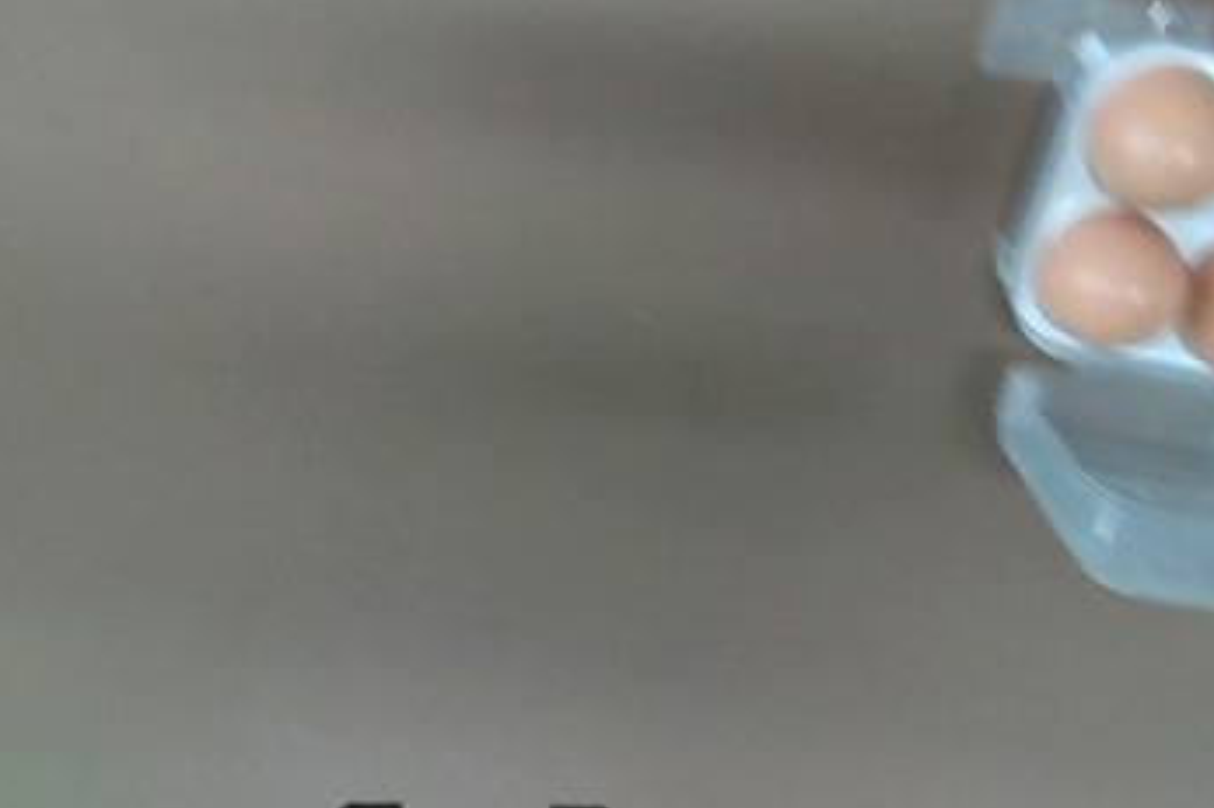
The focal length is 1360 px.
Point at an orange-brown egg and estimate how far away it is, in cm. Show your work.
Location: (1114, 274)
Edges: (1044, 313), (1172, 249)
Size in pixels = sqrt((1172 - 1044)**2 + (313 - 249)**2) = 143 px
Real size ~ 4.1 cm
Distance from the camera = focal length * real size / size in pixels = 1360 * 4.1 / 143 = 39.0 cm
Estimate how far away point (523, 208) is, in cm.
44.2
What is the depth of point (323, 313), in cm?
46.0
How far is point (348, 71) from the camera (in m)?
0.424
